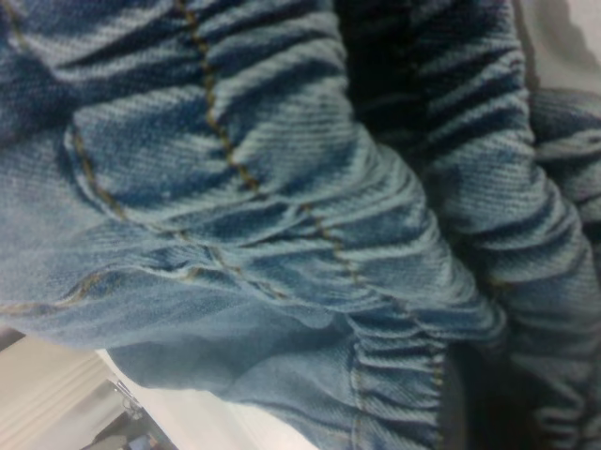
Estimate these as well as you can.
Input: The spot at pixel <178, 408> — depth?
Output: Roughly 65.2 centimetres.
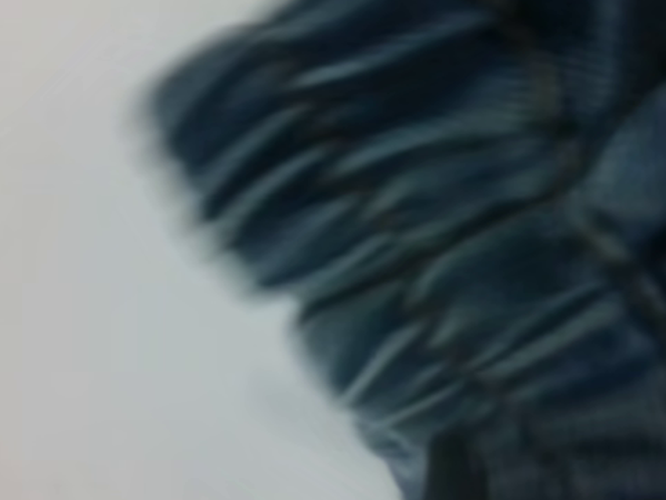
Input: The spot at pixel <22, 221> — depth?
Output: Roughly 33.6 centimetres.
